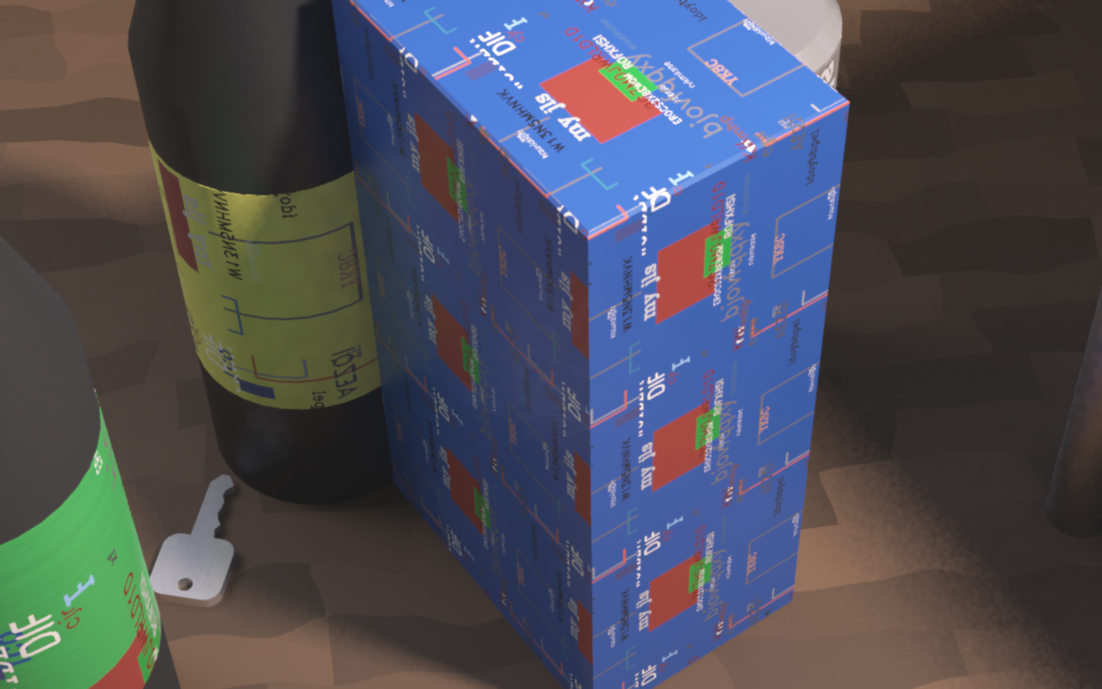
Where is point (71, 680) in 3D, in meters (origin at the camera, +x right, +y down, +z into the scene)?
(-0.102, 0.072, 0.447)

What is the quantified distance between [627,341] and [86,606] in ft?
0.42

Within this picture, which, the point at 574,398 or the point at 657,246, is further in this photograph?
the point at 574,398

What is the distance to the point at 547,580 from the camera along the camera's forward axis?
488 millimetres

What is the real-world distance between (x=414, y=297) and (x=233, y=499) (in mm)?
110

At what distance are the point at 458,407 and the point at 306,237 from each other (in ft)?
0.17

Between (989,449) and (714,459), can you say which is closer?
(714,459)

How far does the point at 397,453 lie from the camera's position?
54.3 centimetres

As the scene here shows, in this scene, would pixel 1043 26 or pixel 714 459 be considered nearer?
pixel 714 459

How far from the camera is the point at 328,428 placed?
53.1cm

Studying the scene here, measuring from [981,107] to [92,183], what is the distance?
0.27 metres

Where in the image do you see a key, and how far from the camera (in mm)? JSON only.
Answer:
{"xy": [197, 555], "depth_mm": 541}

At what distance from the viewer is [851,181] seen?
63.0 centimetres

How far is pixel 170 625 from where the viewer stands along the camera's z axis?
1.742 ft

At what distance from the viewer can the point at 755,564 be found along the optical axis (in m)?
0.51

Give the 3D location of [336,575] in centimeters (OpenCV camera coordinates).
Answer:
(-5.5, 5.9, 54.0)

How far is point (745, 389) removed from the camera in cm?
44.9

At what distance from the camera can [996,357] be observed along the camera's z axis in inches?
22.97
